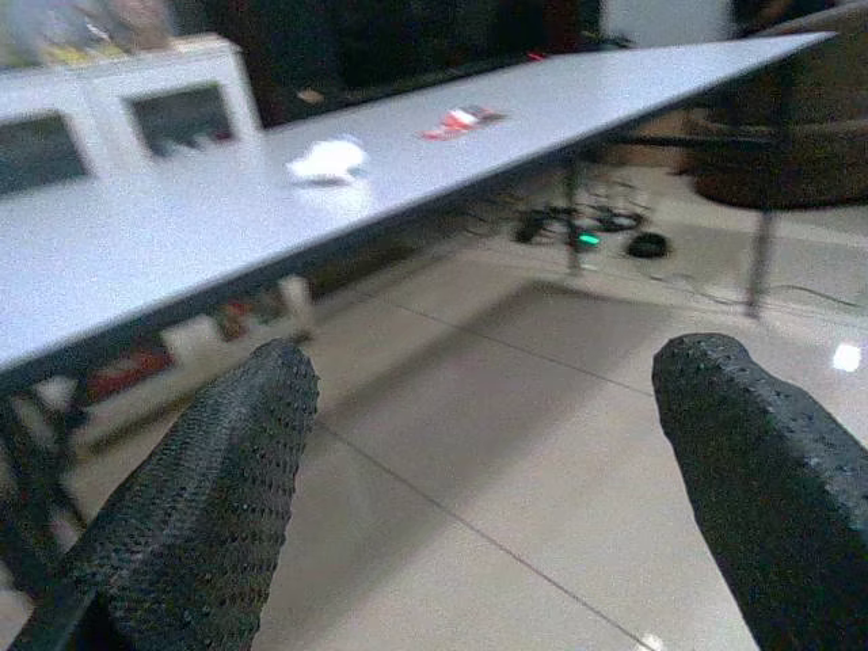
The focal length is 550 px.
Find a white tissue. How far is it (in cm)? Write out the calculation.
Location: (330, 159)
Edges: (326, 141), (326, 181)
Span in pixels = 181 - 141 = 40 px
Physical span ~ 4.5 cm
Depth = focal length * physical span / span in pixels = 550 * 4.5 / 40 = 61.9 cm
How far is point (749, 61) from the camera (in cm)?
93.5
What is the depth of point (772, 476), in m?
0.07
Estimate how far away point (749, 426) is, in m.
0.07
